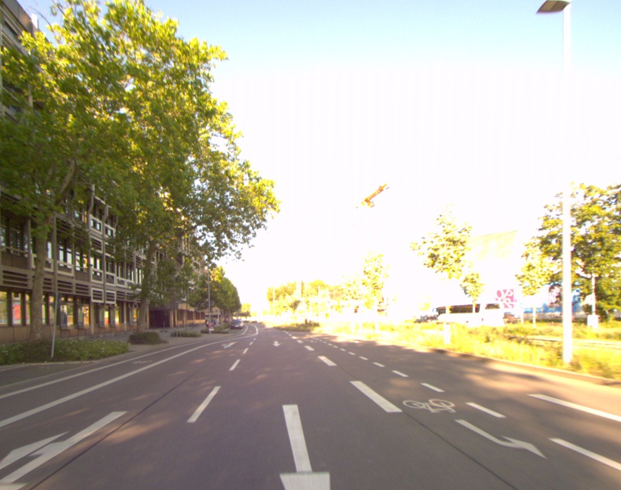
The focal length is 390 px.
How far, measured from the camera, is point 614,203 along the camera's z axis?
138ft

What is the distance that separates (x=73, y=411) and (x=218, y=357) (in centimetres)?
957

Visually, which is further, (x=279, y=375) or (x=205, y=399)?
(x=279, y=375)

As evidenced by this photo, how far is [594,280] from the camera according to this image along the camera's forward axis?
38340 mm

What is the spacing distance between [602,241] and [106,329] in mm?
44777

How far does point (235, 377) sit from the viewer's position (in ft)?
34.0

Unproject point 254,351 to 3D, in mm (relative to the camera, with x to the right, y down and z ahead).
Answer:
(-2868, 5245, 18272)

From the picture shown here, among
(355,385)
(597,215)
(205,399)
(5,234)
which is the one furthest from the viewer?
(597,215)

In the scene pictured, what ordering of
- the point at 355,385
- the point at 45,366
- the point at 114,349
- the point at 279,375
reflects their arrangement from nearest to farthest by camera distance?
the point at 355,385 < the point at 279,375 < the point at 45,366 < the point at 114,349

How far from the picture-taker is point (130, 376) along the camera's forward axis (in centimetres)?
1090

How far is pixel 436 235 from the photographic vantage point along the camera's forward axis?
17.1 meters

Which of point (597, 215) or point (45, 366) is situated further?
point (597, 215)

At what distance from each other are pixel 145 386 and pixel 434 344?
450 inches

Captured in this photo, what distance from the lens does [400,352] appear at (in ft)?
51.6

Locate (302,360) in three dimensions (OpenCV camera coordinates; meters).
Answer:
(-0.35, 4.33, 14.06)

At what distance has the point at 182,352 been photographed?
1898cm

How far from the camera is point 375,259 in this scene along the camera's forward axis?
26.8 metres

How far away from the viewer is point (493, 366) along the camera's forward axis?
36.3 ft

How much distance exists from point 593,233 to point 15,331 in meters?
45.4

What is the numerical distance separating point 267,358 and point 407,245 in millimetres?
7790

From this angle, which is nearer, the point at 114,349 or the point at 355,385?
the point at 355,385

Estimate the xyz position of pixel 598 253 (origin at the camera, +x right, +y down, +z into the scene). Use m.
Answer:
(25.56, 1.25, 38.37)

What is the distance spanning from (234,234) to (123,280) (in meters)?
17.8
